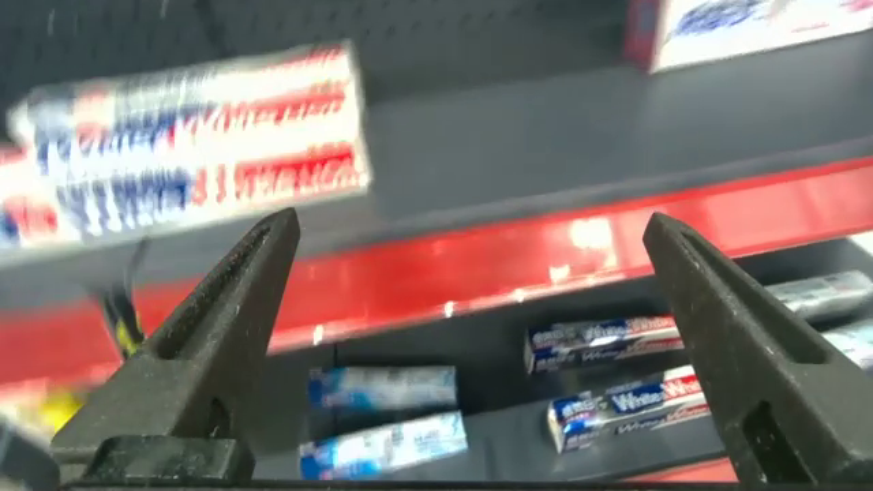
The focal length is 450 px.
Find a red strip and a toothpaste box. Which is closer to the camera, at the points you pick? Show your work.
Red strip: pixel (374, 288), depth ~ 20.5 cm
Toothpaste box: pixel (686, 33), depth ~ 31.0 cm
Comparison: 20.5 < 31.0
Closer: red strip
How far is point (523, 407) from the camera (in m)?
0.562
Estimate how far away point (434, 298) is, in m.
0.207
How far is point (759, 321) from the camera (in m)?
0.086
